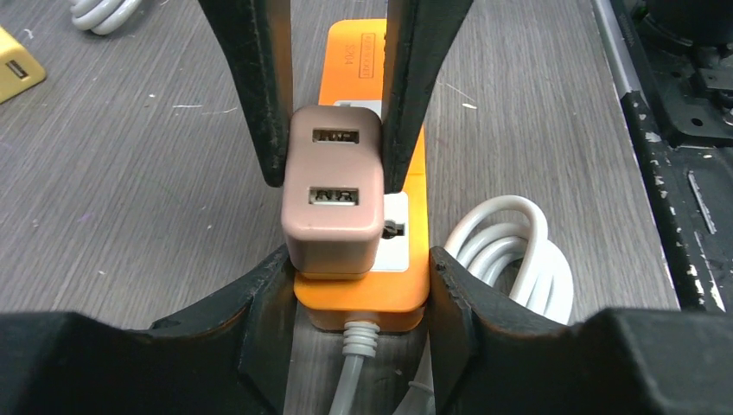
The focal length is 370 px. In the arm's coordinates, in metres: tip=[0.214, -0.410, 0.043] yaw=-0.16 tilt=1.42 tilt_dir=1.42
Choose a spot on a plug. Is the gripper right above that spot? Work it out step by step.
Plug: pixel (332, 220)
Spot straight below the gripper: (360, 254)
Gap right in the image ≈ -0.005 m
Gap up in the image ≈ -0.018 m, after correcting for the viewing angle (in raw pixels, the point is above the landing spot)
Image right, in the arm's axes = (cos(yaw), sin(yaw)) = (cos(-0.16), sin(-0.16)) = (0.987, -0.159)
Image up, in the arm's axes = (-sin(yaw), cos(yaw)) = (0.159, 0.987)
Move = gap right * image right + gap up * image up = -0.005 * (0.987, -0.159) + (-0.018) * (0.159, 0.987) = (-0.008, -0.017) m
Target = tip + move = (0.214, -0.410) + (-0.008, -0.017) = (0.206, -0.427) m
Length of the move = sqrt((-0.008)^2 + (-0.017)^2) = 0.019 m
Lined up (within 0.02 m)? 0.019 < 0.02, so yes
